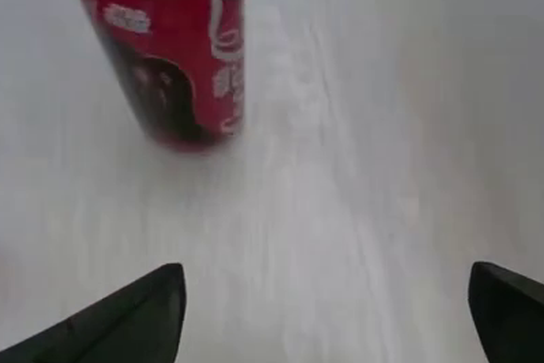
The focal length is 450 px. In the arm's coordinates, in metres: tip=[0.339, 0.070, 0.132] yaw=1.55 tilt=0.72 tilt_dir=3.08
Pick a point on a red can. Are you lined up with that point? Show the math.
Red can: pixel (165, 14)
Going straight down, the gripper lands at: (299, 340)
Error right in the image ≈ -0.054 m
Error up in the image ≈ 0.103 m
Image right, in the arm's axes = (cos(yaw), sin(yaw)) = (cos(1.55), sin(1.55)) = (0.021, 1.000)
Image up, in the arm's axes = (-sin(yaw), cos(yaw)) = (-1.000, 0.021)
Move = error right × image right + error up × image up = -0.054 × (0.021, 1.000) + 0.103 × (-1.000, 0.021) = (-0.104, -0.052) m
Target = tip + move = (0.339, 0.070) + (-0.104, -0.052) = (0.235, 0.018) m
Length of the move = √((-0.104)² + (-0.052)²) = 0.116 m
Lined up (within 0.02 m)? 0.116 ≥ 0.02, so no
